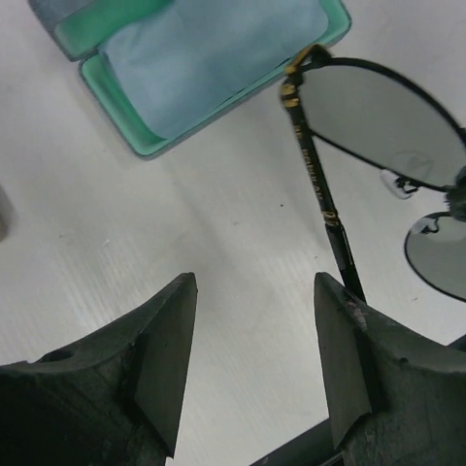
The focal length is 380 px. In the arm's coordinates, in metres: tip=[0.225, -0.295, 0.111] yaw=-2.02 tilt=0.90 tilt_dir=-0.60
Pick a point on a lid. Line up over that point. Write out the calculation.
Lid: at (80, 24)
Spot straight below the gripper: (227, 263)
Offset right in the picture ≈ -0.072 m
Offset up in the picture ≈ 0.112 m
Picture right, in the arm's axes = (cos(yaw), sin(yaw)) = (cos(-2.02), sin(-2.02)) = (-0.434, -0.901)
Picture up, in the arm's axes = (-sin(yaw), cos(yaw)) = (0.901, -0.434)
Move = offset right × picture right + offset up × picture up = -0.072 × (-0.434, -0.901) + 0.112 × (0.901, -0.434) = (0.132, 0.016) m
Goal = tip + move = (0.225, -0.295) + (0.132, 0.016) = (0.357, -0.279) m
Length of the move = √(0.132² + 0.016²) = 0.133 m
Lined up already (within 0.02 m)? 0.133 ≥ 0.02, so no
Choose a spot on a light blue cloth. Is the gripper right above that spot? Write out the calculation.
Light blue cloth: at (181, 60)
Spot straight below the gripper: (227, 263)
Offset right in the picture ≈ -0.029 m
Offset up in the picture ≈ 0.122 m
Picture right, in the arm's axes = (cos(yaw), sin(yaw)) = (cos(-2.02), sin(-2.02)) = (-0.434, -0.901)
Picture up, in the arm's axes = (-sin(yaw), cos(yaw)) = (0.901, -0.434)
Move = offset right × picture right + offset up × picture up = -0.029 × (-0.434, -0.901) + 0.122 × (0.901, -0.434) = (0.123, -0.027) m
Goal = tip + move = (0.225, -0.295) + (0.123, -0.027) = (0.348, -0.322) m
Length of the move = √(0.123² + (-0.027)²) = 0.126 m
Lined up (within 0.02 m)? 0.126 ≥ 0.02, so no
